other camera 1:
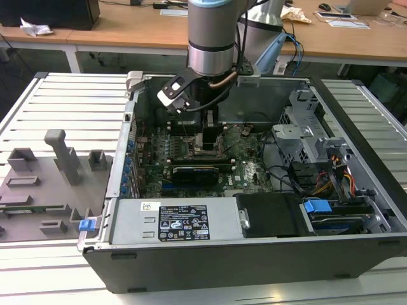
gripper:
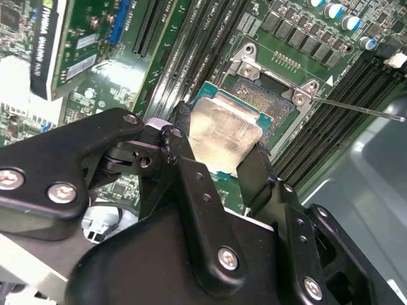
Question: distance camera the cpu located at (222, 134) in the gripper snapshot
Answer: about 14.5 cm

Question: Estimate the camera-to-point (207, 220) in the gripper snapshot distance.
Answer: about 7.0 cm

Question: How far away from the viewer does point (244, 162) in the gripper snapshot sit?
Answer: about 15.2 cm

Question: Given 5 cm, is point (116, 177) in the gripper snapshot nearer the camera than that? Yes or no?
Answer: no

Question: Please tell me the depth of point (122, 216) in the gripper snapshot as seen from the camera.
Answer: about 27.8 cm

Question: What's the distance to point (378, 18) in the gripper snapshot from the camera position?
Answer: about 16.2 cm

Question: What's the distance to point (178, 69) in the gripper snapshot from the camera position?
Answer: about 18.1 cm

